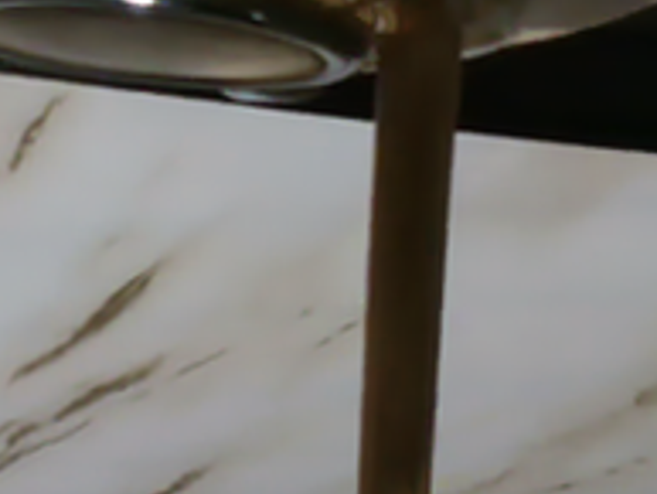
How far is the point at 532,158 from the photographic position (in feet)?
1.13

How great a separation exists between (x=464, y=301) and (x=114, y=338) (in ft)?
0.30

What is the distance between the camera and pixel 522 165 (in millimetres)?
345

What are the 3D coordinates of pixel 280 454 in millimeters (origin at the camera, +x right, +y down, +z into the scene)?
(-15, 63, 473)

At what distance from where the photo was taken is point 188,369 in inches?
16.48

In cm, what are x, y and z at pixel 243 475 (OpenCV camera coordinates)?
(-2.7, 7.2, 48.4)

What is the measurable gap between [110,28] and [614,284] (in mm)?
269

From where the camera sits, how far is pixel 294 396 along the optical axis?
0.44 metres

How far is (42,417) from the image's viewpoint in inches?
17.30

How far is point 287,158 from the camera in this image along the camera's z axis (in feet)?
1.10

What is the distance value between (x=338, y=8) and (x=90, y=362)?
283 mm

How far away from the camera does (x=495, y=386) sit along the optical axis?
17.34 inches

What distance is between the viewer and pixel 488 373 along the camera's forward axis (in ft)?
1.42

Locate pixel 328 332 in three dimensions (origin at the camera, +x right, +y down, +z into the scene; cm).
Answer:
(0.0, 2.2, 40.6)

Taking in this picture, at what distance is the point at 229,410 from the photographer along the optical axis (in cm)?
44.4
